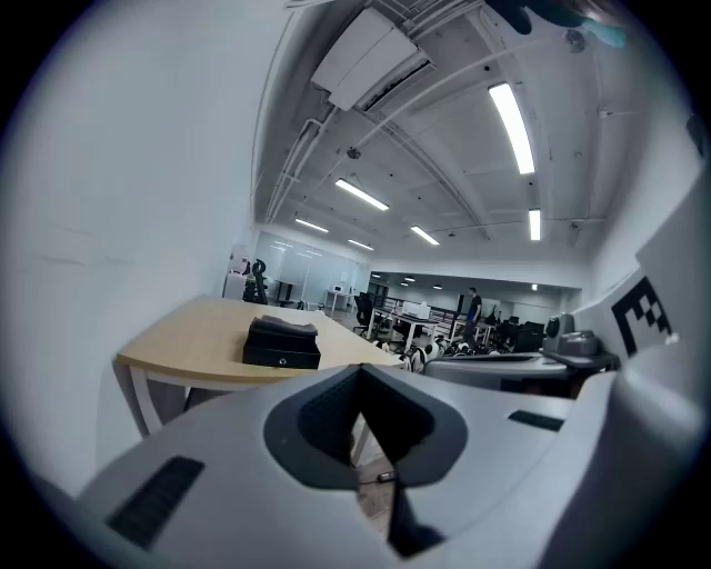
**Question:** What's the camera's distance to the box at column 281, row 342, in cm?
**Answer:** 57.1

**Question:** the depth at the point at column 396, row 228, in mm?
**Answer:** 5551

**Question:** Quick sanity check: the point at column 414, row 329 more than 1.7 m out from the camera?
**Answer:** Yes.

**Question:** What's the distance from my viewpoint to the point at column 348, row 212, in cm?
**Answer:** 532.9

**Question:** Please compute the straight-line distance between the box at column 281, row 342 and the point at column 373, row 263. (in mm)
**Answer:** 5105

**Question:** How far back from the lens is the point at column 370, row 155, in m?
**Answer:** 2.641

